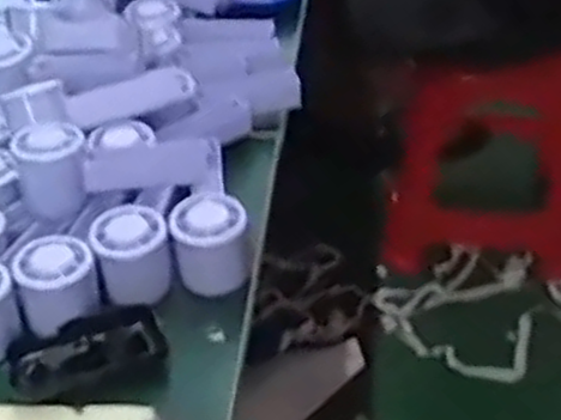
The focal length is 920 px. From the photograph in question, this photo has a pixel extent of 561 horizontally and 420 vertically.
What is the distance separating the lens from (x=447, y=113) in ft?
5.80

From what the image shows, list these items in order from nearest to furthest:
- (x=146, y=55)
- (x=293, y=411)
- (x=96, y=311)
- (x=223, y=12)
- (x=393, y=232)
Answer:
(x=96, y=311) < (x=146, y=55) < (x=223, y=12) < (x=293, y=411) < (x=393, y=232)

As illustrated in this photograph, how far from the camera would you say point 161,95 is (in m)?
0.82

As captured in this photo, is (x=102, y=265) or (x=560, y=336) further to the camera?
(x=560, y=336)

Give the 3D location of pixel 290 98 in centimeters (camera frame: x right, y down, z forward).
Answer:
(0.9, -10.1, 84.3)

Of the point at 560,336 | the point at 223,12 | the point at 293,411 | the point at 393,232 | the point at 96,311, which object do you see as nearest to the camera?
the point at 96,311

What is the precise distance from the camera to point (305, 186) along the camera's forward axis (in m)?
1.79

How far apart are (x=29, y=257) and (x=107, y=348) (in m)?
0.09

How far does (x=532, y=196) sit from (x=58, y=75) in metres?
1.25

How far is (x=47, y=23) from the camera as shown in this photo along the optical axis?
863 mm

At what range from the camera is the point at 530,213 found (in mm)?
1844

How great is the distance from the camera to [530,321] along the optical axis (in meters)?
1.65

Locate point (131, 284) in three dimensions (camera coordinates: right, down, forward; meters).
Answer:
(-0.111, 0.055, 0.679)

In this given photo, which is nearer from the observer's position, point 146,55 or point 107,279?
point 107,279

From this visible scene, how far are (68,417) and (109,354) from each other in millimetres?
51

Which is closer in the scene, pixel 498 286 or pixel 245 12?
pixel 245 12

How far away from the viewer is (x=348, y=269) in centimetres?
184.6

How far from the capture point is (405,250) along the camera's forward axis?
6.050 feet

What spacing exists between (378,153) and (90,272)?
1.20 metres

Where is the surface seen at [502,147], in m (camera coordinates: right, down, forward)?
(0.421, -0.118, 1.797)

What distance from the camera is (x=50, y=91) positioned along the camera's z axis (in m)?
0.77

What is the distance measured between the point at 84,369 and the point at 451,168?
1.29 metres

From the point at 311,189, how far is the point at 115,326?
3.831 ft
